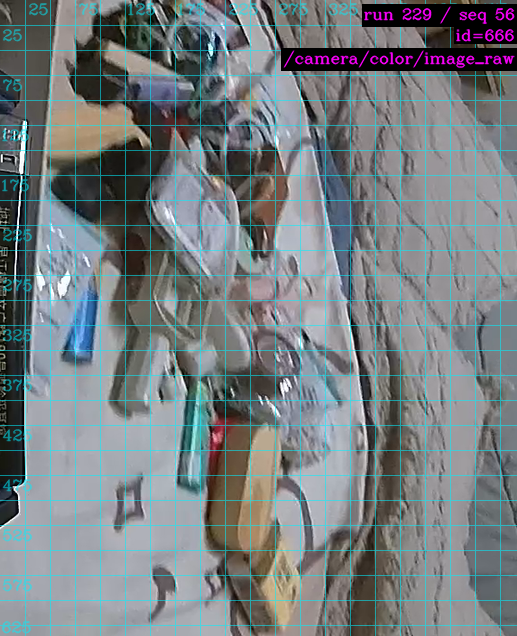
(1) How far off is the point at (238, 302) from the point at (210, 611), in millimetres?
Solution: ~205 millimetres.
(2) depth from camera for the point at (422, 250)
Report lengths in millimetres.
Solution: ~677 millimetres.
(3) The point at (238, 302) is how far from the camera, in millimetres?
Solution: ~371 millimetres.
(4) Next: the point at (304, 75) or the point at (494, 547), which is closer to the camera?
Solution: The point at (304, 75).
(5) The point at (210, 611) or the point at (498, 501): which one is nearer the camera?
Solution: The point at (210, 611).
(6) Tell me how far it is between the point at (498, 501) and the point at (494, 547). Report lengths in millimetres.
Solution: ~68 millimetres.
